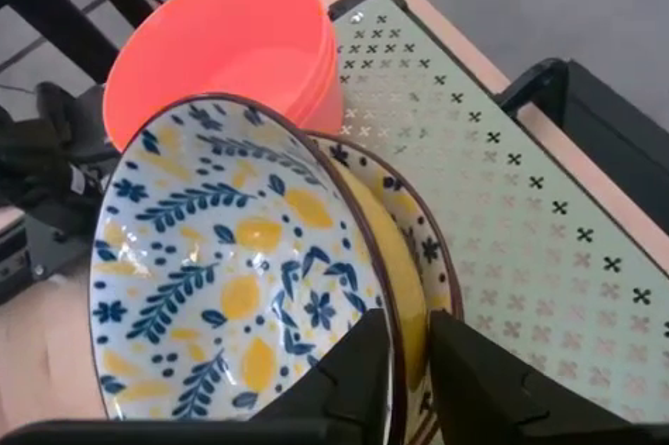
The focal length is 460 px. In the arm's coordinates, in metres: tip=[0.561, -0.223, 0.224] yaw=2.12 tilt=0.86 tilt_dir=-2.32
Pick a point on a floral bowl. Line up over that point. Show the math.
Floral bowl: pixel (240, 279)
Where the gripper would land: (410, 329)
Error right in the image ≈ -0.069 m
Error up in the image ≈ 0.034 m
Image right, in the arm's axes = (cos(yaw), sin(yaw)) = (cos(2.12), sin(2.12)) = (-0.522, 0.853)
Image up, in the arm's axes = (-sin(yaw), cos(yaw)) = (-0.853, -0.522)
Move = error right × image right + error up × image up = -0.069 × (-0.522, 0.853) + 0.034 × (-0.853, -0.522) = (0.007, -0.077) m
Goal = tip + move = (0.561, -0.223) + (0.007, -0.077) = (0.568, -0.300) m
Distance to move = √(0.007² + (-0.077)²) = 0.077 m
Lined up to begin with (within 0.02 m)? 0.077 ≥ 0.02, so no
